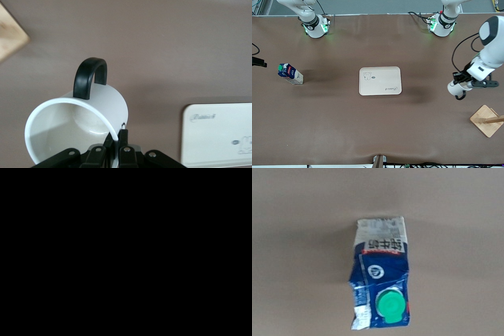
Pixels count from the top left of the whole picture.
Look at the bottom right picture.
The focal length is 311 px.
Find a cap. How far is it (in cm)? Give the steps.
Pixel: (390, 304)
Edge pixels: (387, 290), (395, 322)
Size in pixels = √((395 - 387)² + (322 - 290)²) = 33 px
Actual size ≈ 3.8 cm
Depth = focal length × actual size / size in pixels = 311 × 3.8 / 33 = 35.8 cm
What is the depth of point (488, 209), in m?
0.495
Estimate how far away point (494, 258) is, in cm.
52.7
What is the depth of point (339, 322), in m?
0.589
